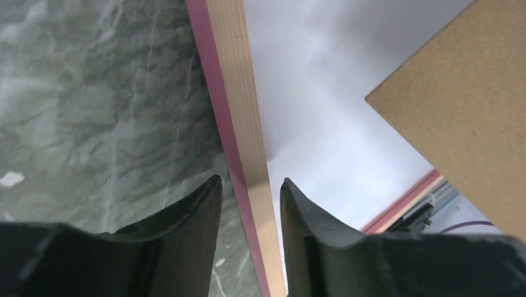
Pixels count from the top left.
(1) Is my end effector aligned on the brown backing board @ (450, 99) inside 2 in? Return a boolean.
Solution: false
